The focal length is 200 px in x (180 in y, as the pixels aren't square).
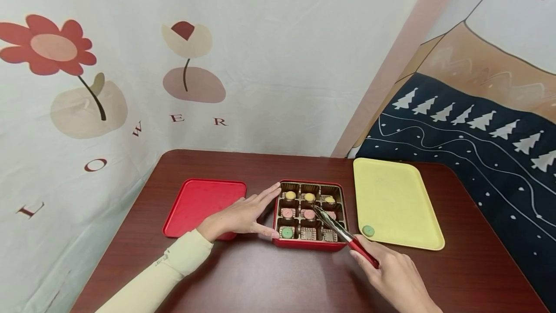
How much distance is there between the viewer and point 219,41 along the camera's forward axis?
419mm

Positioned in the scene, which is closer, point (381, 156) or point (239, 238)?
point (239, 238)

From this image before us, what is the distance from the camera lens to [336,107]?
54.6 cm

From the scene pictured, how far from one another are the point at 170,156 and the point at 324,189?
508mm

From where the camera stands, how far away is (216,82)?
0.493 meters

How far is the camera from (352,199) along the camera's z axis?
0.606 m

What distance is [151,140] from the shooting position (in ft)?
1.943

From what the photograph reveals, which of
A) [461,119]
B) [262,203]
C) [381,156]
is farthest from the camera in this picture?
[381,156]

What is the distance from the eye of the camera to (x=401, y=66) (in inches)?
17.70

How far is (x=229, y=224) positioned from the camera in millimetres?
423

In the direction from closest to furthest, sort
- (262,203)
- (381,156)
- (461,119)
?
1. (262,203)
2. (461,119)
3. (381,156)

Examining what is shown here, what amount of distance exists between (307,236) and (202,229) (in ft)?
0.856

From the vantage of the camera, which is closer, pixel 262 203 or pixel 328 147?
pixel 262 203

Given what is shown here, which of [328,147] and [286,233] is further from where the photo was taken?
[328,147]

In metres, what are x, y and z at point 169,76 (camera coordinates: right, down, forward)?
(-0.274, -0.206, 0.481)

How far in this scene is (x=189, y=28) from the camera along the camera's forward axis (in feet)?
1.309

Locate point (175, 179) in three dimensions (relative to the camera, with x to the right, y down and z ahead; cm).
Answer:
(-32.8, 7.7, 61.1)

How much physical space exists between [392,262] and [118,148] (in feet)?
2.013

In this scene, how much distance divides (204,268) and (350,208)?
0.408 metres

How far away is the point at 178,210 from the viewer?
543 mm

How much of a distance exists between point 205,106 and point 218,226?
0.345 meters

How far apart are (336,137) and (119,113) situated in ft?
1.838

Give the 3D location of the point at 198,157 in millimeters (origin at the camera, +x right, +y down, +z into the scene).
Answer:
(-291, 7, 680)
